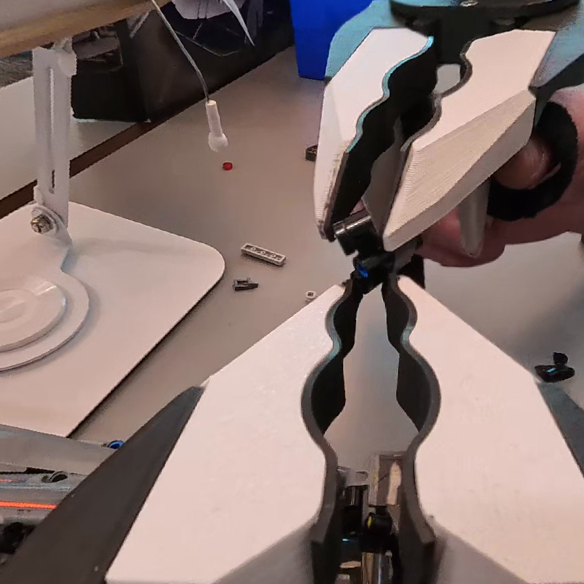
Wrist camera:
Input: Depth check: is pixel <465, 81> in front of pixel <102, 520> from the camera's point of view? Answer yes or no.
Output: no
Input: Depth check: is pixel <551, 120> in front of pixel <220, 552> from the camera's point of view? Answer yes or no.
Output: no
Input: Depth check: is pixel <367, 69> in front of pixel <571, 338> from the camera's point of view? Answer yes or no.
Output: yes
Input: Depth of pixel <0, 213> from the viewer? Reply in plain English.
Output: Close to 0.431 m.
Input: If you measured straight from pixel <367, 69> to pixel <220, 552> with a ruler, what would you get? Reply in plain English.
Output: That's roughly 0.157 m.
